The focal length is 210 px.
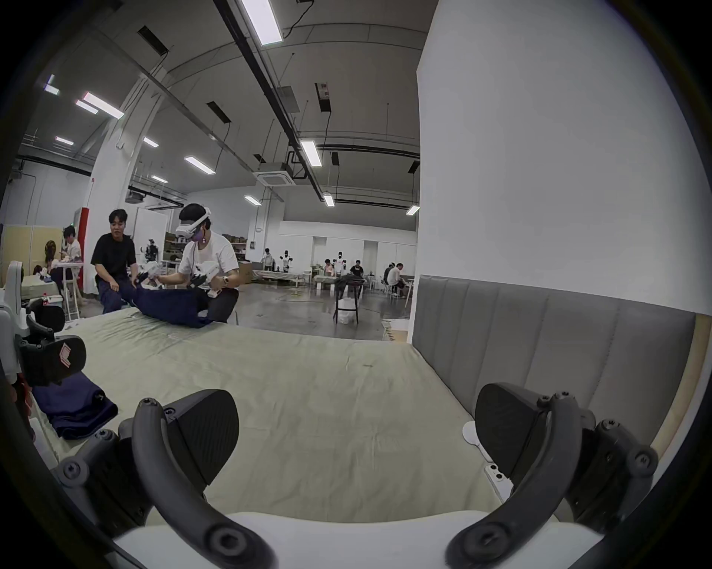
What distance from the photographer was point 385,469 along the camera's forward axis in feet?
1.016

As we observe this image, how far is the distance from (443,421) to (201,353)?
877 mm

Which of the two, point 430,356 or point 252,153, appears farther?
point 252,153

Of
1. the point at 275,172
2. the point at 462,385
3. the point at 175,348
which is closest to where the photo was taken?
the point at 462,385

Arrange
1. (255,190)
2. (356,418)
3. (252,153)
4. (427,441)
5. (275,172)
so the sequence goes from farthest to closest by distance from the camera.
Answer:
(255,190) > (252,153) > (275,172) > (356,418) > (427,441)

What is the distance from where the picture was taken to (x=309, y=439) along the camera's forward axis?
0.382 m

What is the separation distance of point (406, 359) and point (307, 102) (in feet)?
20.976

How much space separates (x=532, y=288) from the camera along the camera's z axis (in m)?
0.351

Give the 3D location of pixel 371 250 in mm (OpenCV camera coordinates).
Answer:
(573, -1344, 8037)

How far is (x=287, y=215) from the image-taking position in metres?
7.945

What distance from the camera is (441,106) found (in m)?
1.010

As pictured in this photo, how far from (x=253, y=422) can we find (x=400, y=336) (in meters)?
2.522

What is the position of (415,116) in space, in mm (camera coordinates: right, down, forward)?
(1644, -4655, 4445)

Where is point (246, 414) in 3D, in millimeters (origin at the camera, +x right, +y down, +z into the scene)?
(-275, 324, 417)

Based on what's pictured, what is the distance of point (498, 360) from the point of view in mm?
418

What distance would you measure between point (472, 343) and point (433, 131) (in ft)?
4.770

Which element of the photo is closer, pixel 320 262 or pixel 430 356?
pixel 430 356

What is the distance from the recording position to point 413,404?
553mm

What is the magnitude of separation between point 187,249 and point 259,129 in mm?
6266

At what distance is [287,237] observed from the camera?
782.8 cm

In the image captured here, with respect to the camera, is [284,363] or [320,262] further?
[320,262]

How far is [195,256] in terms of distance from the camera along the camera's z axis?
1.267 meters

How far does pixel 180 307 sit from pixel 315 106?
6139 mm
